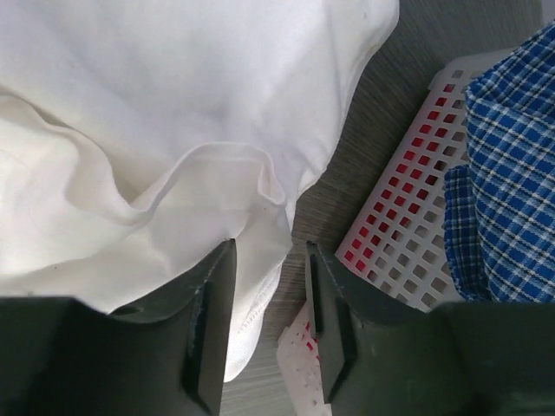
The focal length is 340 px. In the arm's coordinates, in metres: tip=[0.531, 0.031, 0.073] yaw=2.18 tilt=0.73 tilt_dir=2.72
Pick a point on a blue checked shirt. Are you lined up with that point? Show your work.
Blue checked shirt: at (499, 197)
Spot straight below the gripper: (249, 229)
Gap right in the picture ≈ 0.055 m
Gap up in the picture ≈ 0.035 m
Picture right, in the arm's axes = (cos(yaw), sin(yaw)) = (cos(2.18), sin(2.18)) = (-0.572, 0.820)
Picture up, in the arm's axes = (-sin(yaw), cos(yaw)) = (-0.820, -0.572)
Move = gap right × picture right + gap up × picture up = 0.055 × (-0.572, 0.820) + 0.035 × (-0.820, -0.572) = (-0.060, 0.025) m
New position = tip + move = (0.531, 0.031) + (-0.060, 0.025) = (0.471, 0.056) m
Length of the move = √((-0.060)² + 0.025²) = 0.065 m
Lined up (within 0.02 m)? 0.065 ≥ 0.02, so no
